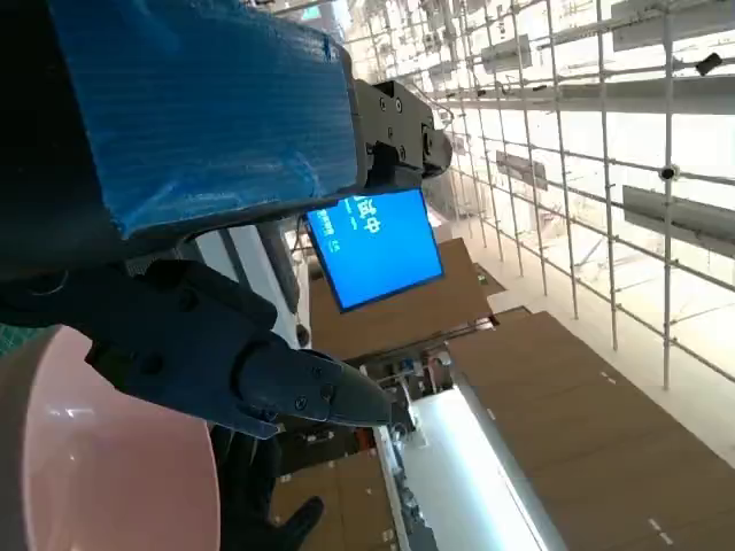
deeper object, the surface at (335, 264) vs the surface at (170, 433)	surface at (335, 264)
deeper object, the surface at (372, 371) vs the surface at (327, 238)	surface at (372, 371)
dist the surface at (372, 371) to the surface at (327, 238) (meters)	2.48
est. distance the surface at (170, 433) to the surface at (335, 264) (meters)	0.97
